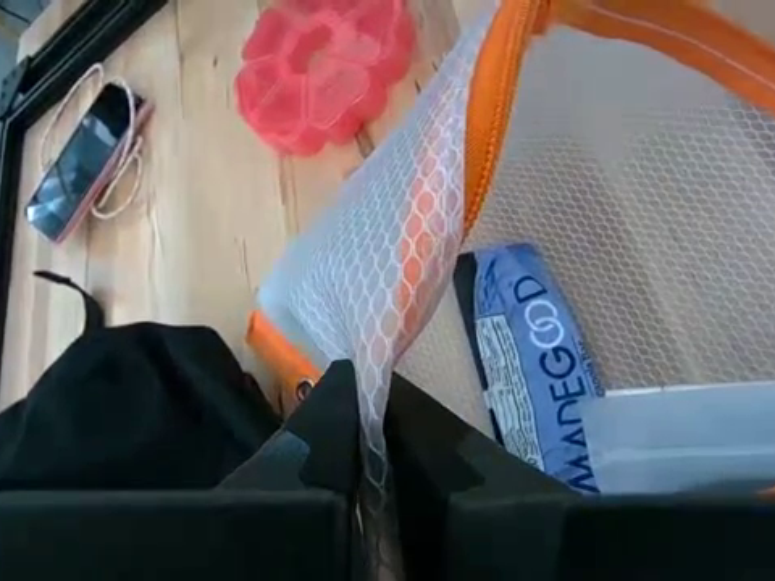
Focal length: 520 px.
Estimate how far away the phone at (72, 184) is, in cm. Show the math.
Real size ≈ 14.1 cm
Endpoints: (41, 231), (129, 100)
Size in pixels = sqrt((129 - 41)^2 + (231 - 100)^2) = 158 px
Distance from the camera = focal length * real size / size in pixels = 520 * 14.1 / 158 = 46.4 cm
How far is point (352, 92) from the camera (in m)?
0.298
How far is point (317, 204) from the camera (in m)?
0.322
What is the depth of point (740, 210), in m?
0.196
